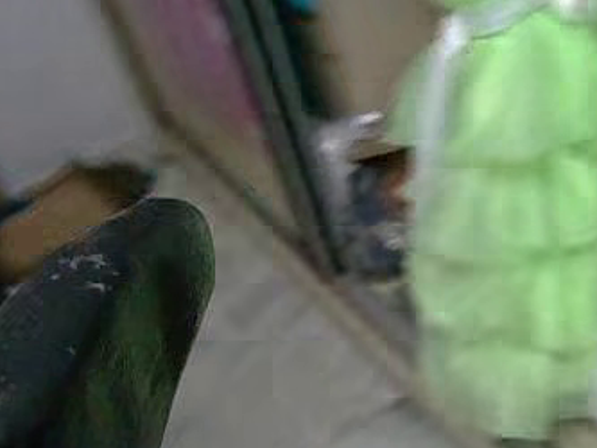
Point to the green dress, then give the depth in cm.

(531, 215), 67 cm

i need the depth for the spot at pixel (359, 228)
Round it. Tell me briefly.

106 cm.

